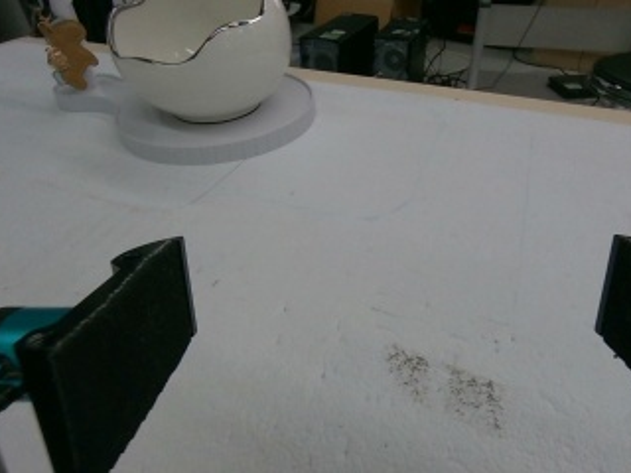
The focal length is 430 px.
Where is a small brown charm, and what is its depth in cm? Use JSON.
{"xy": [71, 58], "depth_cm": 37.5}
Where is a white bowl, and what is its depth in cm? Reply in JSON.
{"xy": [200, 50], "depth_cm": 28.0}
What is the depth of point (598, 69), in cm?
101.2
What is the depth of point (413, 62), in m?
1.731
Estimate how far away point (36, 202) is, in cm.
28.5
